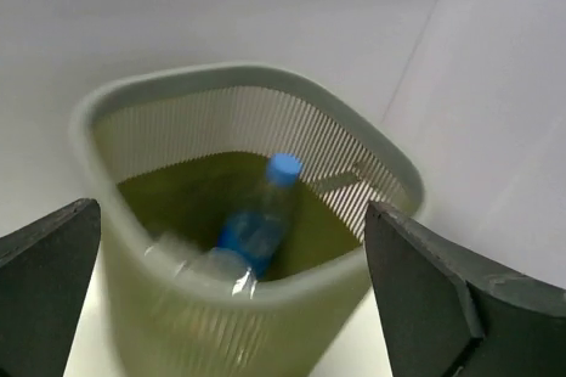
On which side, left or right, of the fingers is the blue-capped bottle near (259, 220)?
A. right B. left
A
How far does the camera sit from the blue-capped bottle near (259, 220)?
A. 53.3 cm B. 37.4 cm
A
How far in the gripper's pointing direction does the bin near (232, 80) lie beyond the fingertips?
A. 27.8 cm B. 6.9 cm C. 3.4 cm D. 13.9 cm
A
